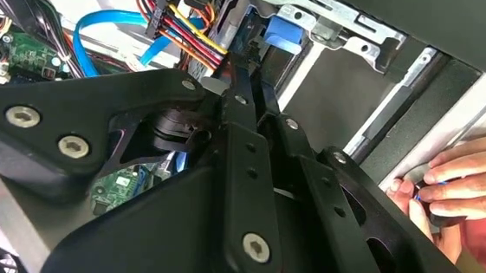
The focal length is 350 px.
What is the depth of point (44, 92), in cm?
7.9
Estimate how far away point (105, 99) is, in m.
0.086
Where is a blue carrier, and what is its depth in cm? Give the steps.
Location: (283, 35)
Endpoints: (267, 27), (300, 42)
Size in pixels = √((300 - 267)² + (42 - 27)²) = 36 px
True size ≈ 1.6 cm
Distance = focal length · true size / size in pixels = 350 · 1.6 / 36 = 15.6 cm
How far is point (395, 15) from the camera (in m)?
0.132
